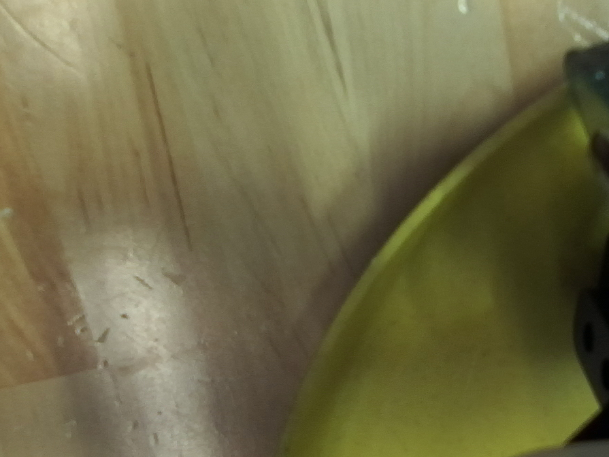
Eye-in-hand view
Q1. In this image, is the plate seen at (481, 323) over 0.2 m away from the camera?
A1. no

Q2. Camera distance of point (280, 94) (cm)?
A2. approx. 15.9 cm

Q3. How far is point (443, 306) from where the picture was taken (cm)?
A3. approx. 16.0 cm

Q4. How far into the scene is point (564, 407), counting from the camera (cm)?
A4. approx. 16.3 cm

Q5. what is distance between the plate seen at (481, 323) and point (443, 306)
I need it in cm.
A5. approx. 1.0 cm

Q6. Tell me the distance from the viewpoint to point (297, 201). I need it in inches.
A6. approx. 6.4 in

